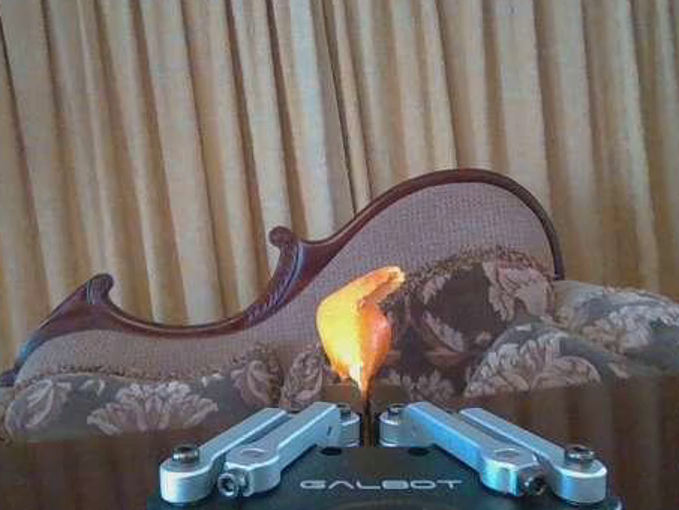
Prompt: Let me know the depth of the spot at (x=75, y=197).
Response: 2.24 m.

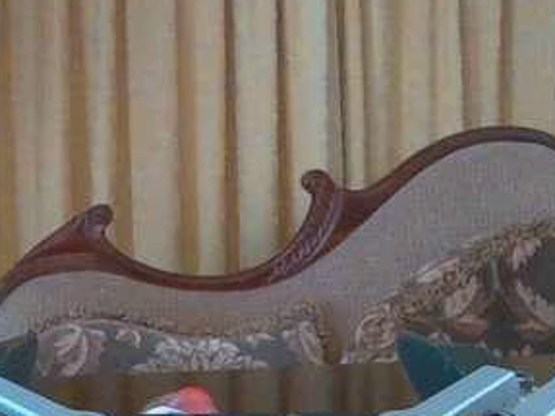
Prompt: Let me know the depth of the spot at (x=18, y=289).
Response: 1.78 m.

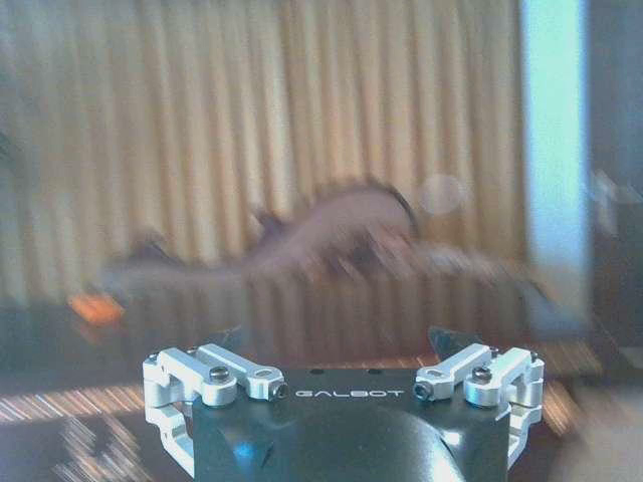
Prompt: Let me know the depth of the spot at (x=219, y=182).
Response: 2.18 m.

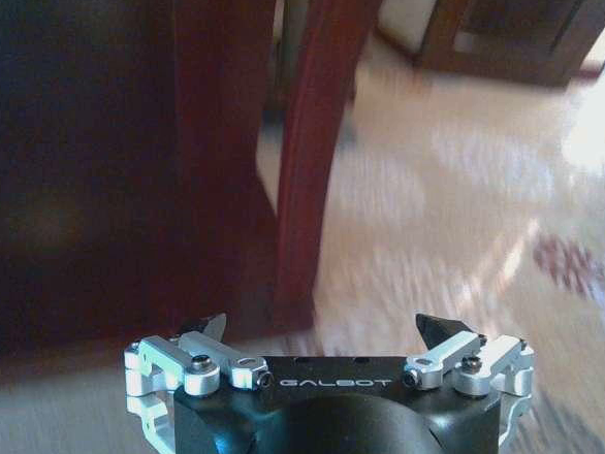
Prompt: Let me know the depth of the spot at (x=243, y=165).
Response: 0.95 m.

